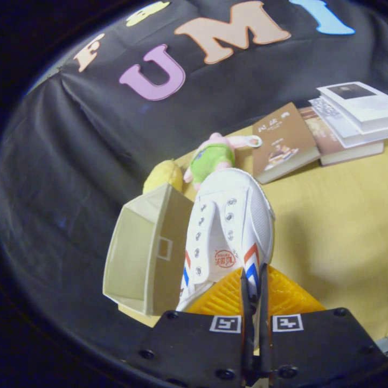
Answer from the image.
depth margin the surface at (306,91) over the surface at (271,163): 0.139 m
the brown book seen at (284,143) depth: 0.366 m
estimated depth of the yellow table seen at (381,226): 0.171 m
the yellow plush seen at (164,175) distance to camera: 0.616 m
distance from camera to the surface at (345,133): 0.251 m
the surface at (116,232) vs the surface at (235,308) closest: the surface at (235,308)
